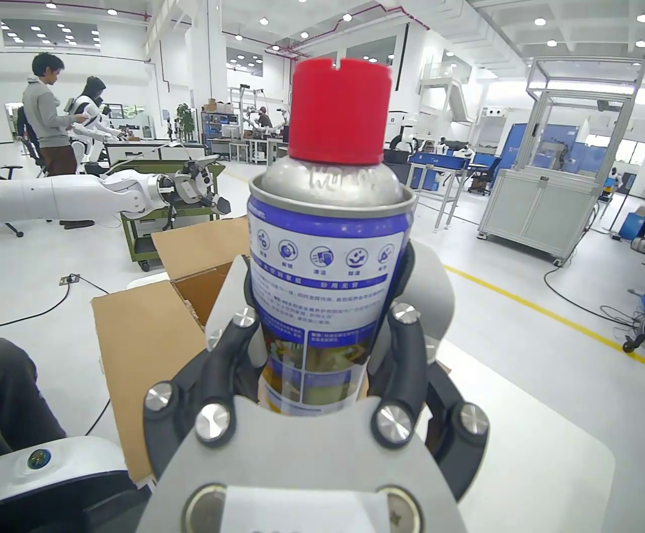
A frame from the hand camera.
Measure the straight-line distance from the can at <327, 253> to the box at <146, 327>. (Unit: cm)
36.3 centimeters
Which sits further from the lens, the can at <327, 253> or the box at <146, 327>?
the box
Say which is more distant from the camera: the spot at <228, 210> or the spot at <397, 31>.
the spot at <397, 31>
